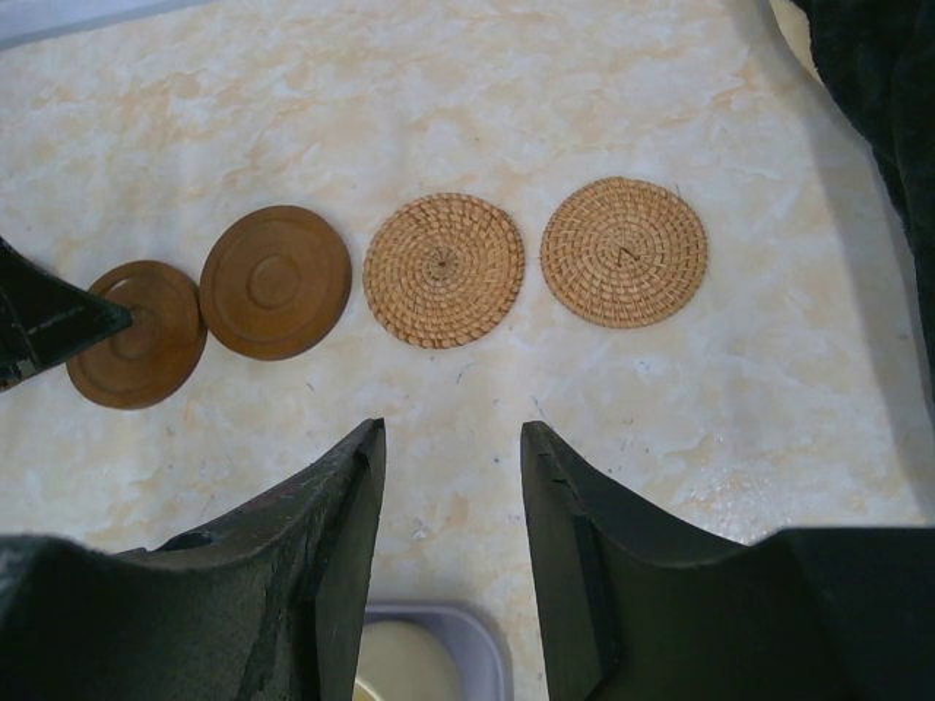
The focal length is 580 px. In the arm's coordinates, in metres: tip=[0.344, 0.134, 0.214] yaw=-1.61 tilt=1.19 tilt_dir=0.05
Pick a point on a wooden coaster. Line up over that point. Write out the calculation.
Wooden coaster: at (278, 270)
Spot straight below the gripper: (532, 489)
Gap right in the image ≈ -0.168 m
Gap up in the image ≈ 0.148 m
Image right, in the arm's axes = (cos(yaw), sin(yaw)) = (cos(-1.61), sin(-1.61)) = (-0.039, -0.999)
Image up, in the arm's axes = (-sin(yaw), cos(yaw)) = (0.999, -0.039)
Move = gap right × image right + gap up × image up = -0.168 × (-0.039, -0.999) + 0.148 × (0.999, -0.039) = (0.154, 0.162) m
Goal = tip + move = (0.344, 0.134) + (0.154, 0.162) = (0.498, 0.296) m
Length of the move = √(0.154² + 0.162²) = 0.224 m
Lined up before the move (within 0.02 m)? 0.224 ≥ 0.02, so no
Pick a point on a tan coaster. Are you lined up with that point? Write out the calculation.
Tan coaster: at (443, 269)
Spot straight below the gripper: (532, 489)
Gap right in the image ≈ -0.051 m
Gap up in the image ≈ 0.139 m
Image right, in the arm's axes = (cos(yaw), sin(yaw)) = (cos(-1.61), sin(-1.61)) = (-0.039, -0.999)
Image up, in the arm's axes = (-sin(yaw), cos(yaw)) = (0.999, -0.039)
Move = gap right × image right + gap up × image up = -0.051 × (-0.039, -0.999) + 0.139 × (0.999, -0.039) = (0.141, 0.046) m
Goal = tip + move = (0.344, 0.134) + (0.141, 0.046) = (0.485, 0.180) m
Length of the move = √(0.141² + 0.046²) = 0.148 m
Lined up (within 0.02 m)? 0.148 ≥ 0.02, so no
